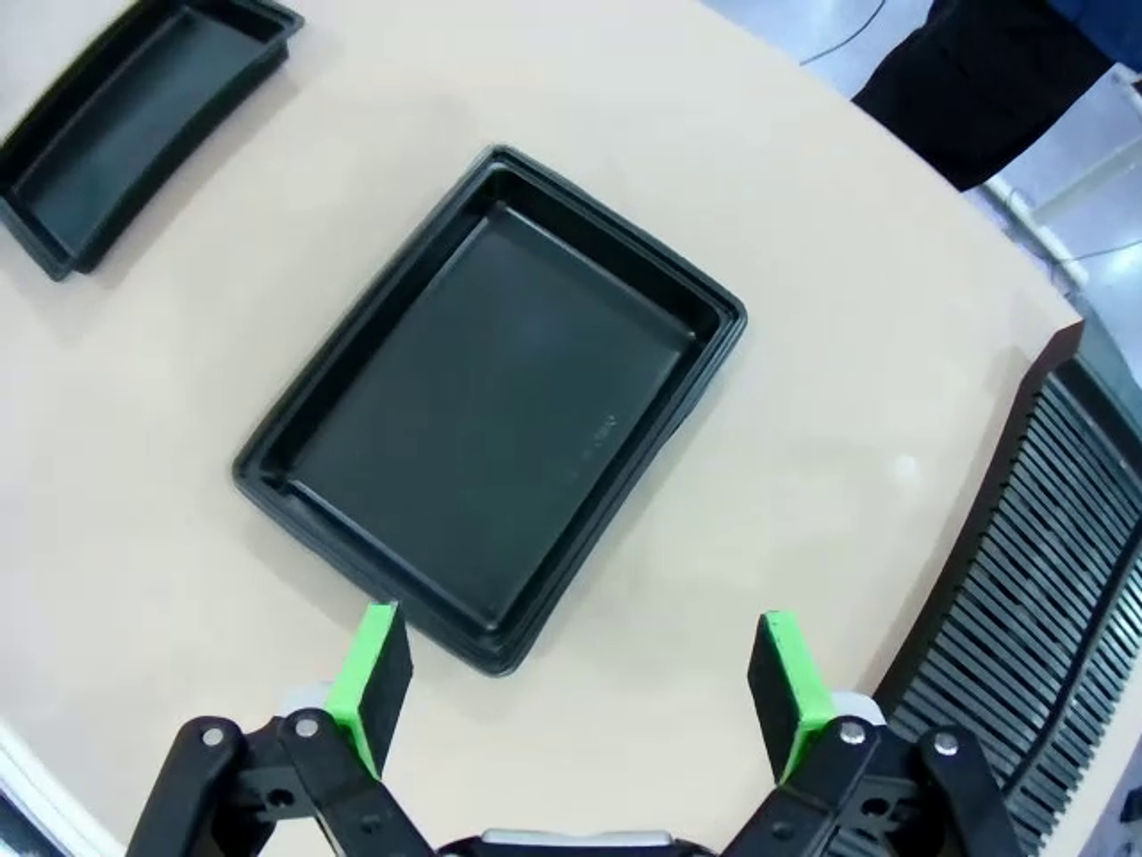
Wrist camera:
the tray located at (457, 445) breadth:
13.3 centimeters
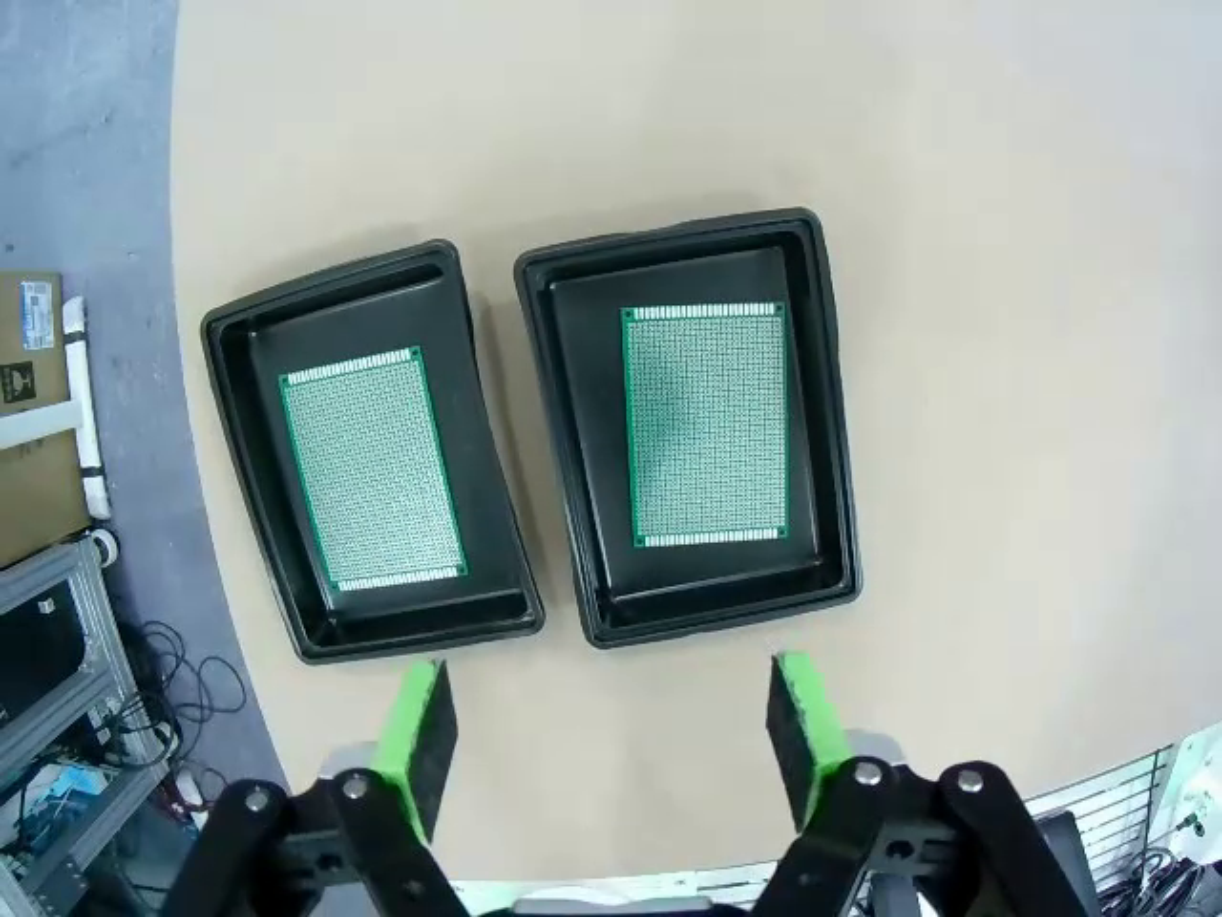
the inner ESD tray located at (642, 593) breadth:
13.4 centimeters
